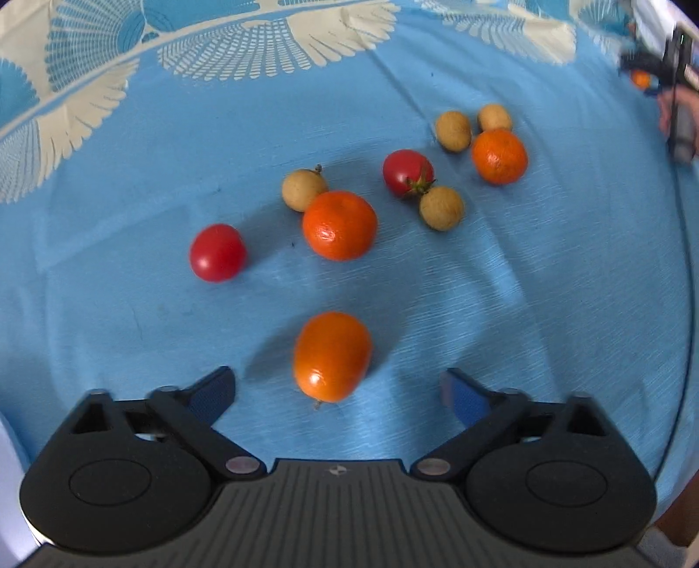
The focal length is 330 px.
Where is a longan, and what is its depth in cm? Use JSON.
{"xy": [304, 190], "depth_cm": 16.8}
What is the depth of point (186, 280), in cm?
16.8
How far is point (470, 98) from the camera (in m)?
0.211
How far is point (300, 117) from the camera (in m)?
0.204
